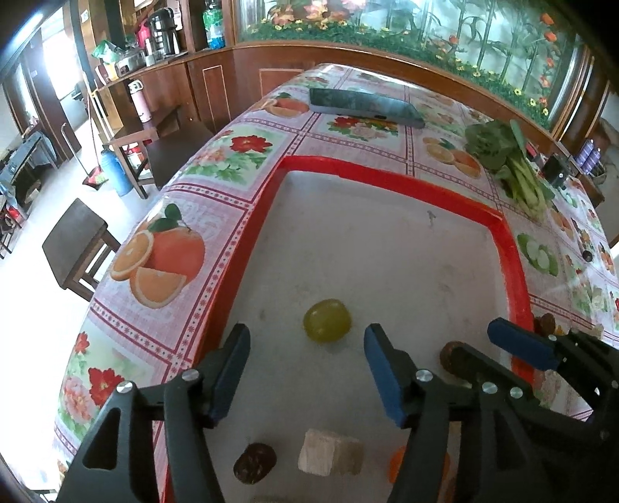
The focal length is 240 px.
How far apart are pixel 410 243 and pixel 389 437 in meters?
0.134

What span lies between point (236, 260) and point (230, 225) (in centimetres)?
5.0

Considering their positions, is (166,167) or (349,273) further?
(166,167)

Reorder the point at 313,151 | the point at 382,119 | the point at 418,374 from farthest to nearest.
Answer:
the point at 382,119, the point at 313,151, the point at 418,374

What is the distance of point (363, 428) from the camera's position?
10.7 centimetres

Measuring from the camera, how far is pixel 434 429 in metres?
0.048

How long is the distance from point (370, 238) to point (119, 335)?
0.624 ft

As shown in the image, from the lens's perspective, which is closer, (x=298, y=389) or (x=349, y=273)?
(x=298, y=389)

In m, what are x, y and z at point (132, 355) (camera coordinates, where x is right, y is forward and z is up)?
(-0.112, 0.115, -0.057)

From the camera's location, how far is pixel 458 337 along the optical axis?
13.3 centimetres

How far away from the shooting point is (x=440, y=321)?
0.138 m

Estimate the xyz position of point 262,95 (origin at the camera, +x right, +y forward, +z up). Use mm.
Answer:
(-234, 1004, 901)

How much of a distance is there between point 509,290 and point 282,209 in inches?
7.58

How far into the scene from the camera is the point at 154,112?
35.35 inches

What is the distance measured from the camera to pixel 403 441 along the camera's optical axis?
0.102 metres

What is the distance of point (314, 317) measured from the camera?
0.125 m

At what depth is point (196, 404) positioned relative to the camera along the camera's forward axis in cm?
6.3
